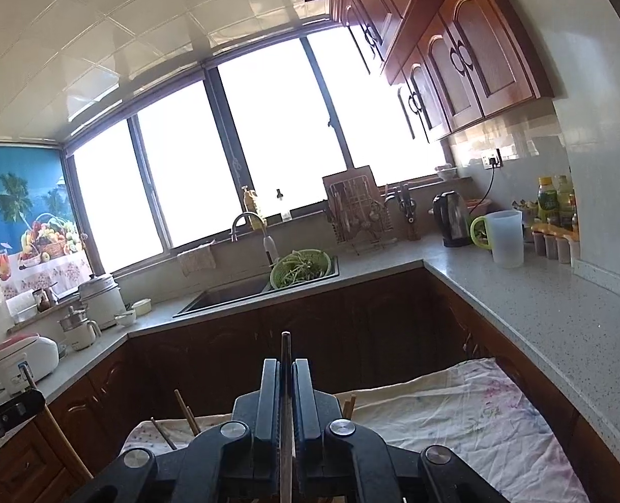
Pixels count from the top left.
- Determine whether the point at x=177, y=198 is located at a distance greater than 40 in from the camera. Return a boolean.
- true
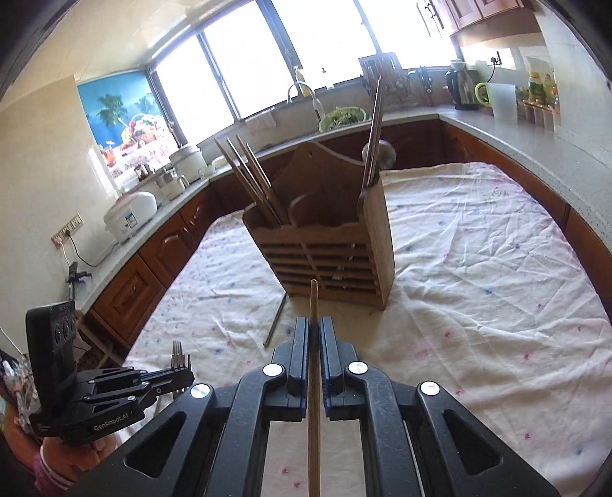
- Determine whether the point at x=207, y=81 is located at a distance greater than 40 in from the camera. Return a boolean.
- true
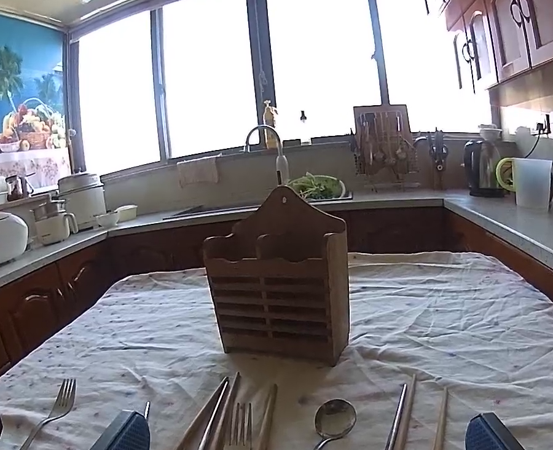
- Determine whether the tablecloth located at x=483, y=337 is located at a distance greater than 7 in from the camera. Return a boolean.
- true
